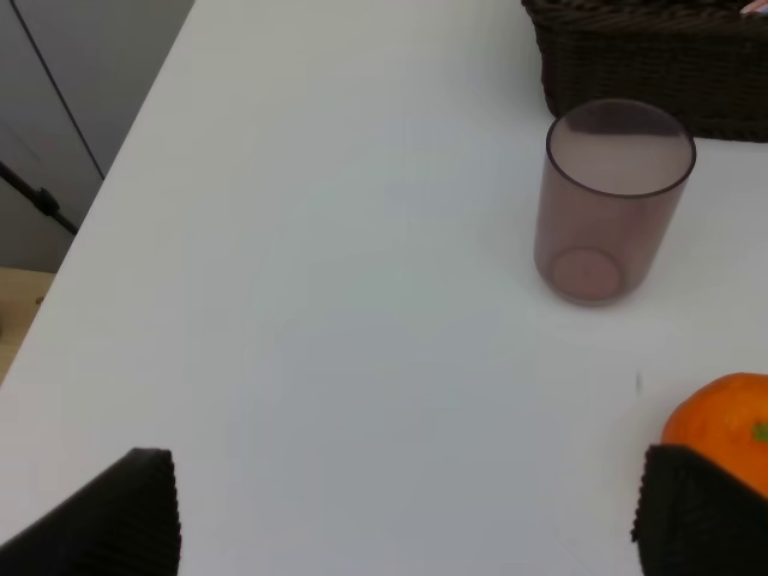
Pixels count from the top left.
For the orange, what's the left/right correction for the gripper? Round it. -> 14 cm to the right
For the cup, what's the left/right correction for the gripper? Round it. -> 10 cm to the right
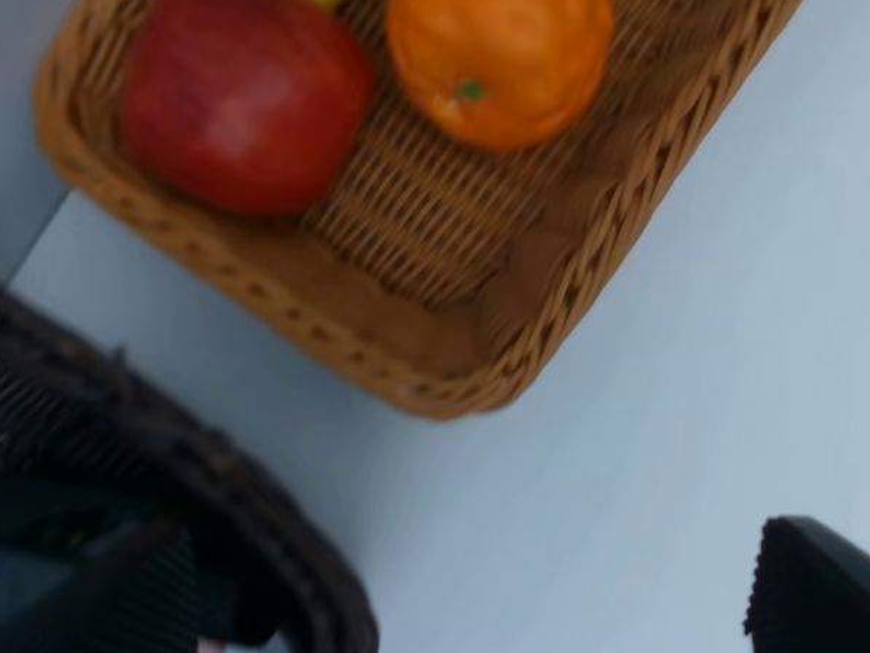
For the apple, what's the left/right correction for the gripper? Round it. -> 6 cm to the left
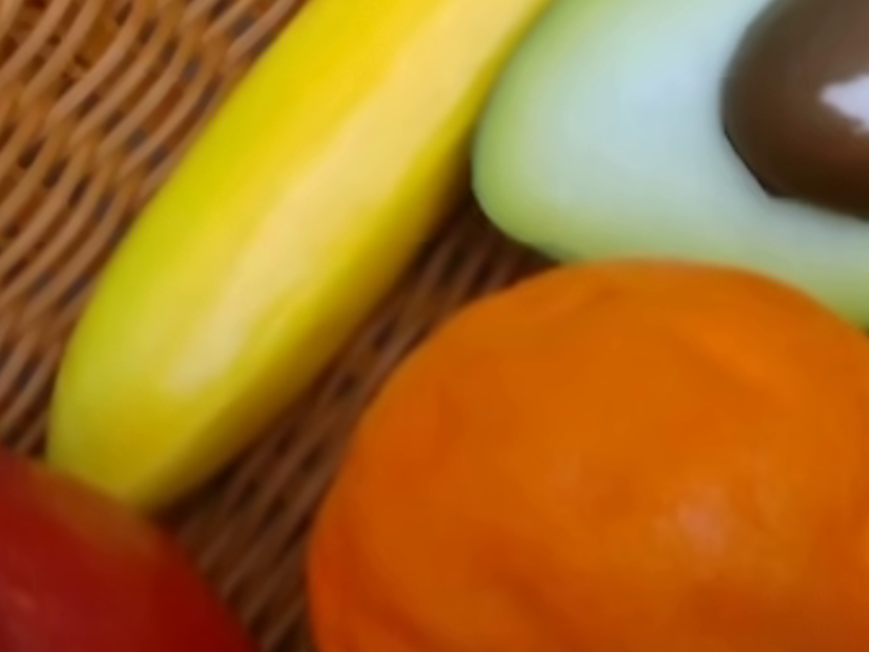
For the red apple @ 63,640, what's the left/right correction for the gripper? Round it. -> 4 cm to the left
